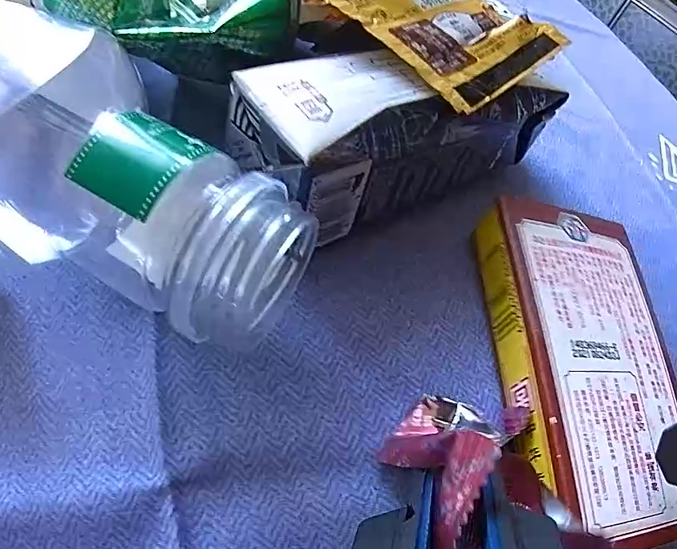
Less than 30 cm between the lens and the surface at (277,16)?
Yes.
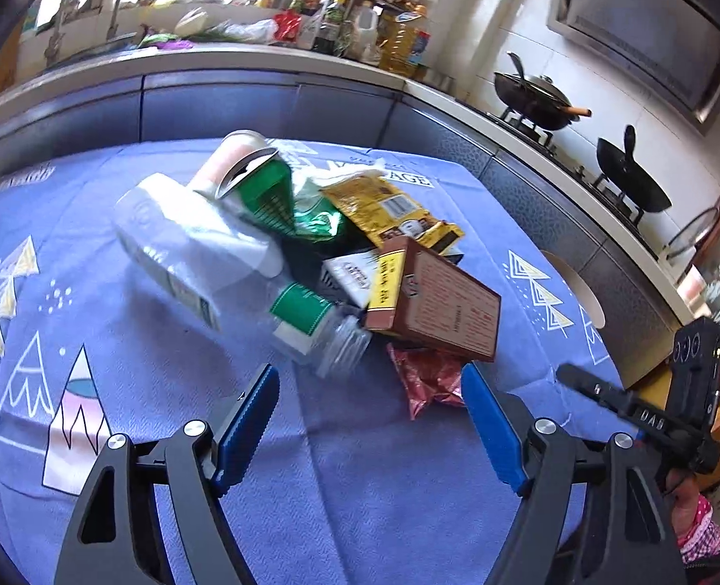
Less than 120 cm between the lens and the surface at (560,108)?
Yes.
